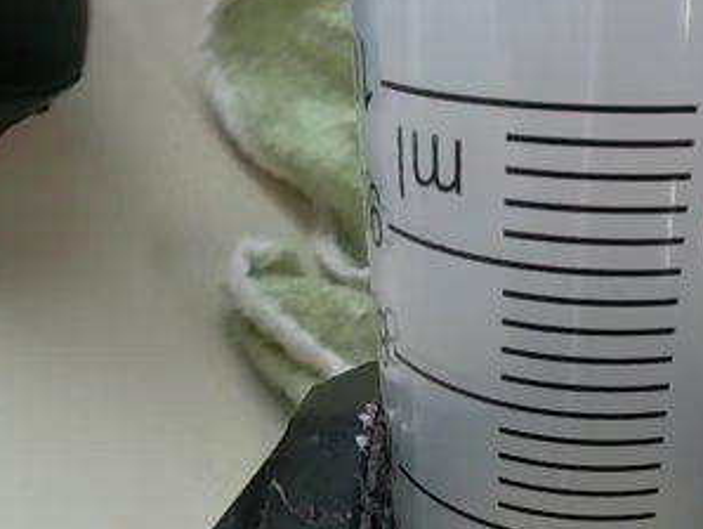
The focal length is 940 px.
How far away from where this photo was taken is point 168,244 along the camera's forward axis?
342 millimetres

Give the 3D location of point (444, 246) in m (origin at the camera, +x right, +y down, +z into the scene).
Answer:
(0.006, -0.001, 0.062)

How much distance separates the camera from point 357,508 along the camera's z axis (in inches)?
2.68

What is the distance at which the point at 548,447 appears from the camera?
2.47 inches

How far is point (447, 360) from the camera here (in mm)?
65

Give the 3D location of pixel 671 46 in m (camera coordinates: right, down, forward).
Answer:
(0.019, -0.013, 0.055)

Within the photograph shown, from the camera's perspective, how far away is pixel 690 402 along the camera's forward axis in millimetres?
61

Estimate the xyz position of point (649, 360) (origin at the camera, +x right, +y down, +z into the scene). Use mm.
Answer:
(19, 6, 59)

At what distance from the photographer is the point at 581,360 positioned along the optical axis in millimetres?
60

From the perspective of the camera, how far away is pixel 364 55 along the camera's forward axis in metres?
0.07

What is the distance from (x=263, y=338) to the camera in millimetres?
330

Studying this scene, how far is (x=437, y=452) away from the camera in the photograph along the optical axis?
6.9cm

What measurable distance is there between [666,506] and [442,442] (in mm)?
17
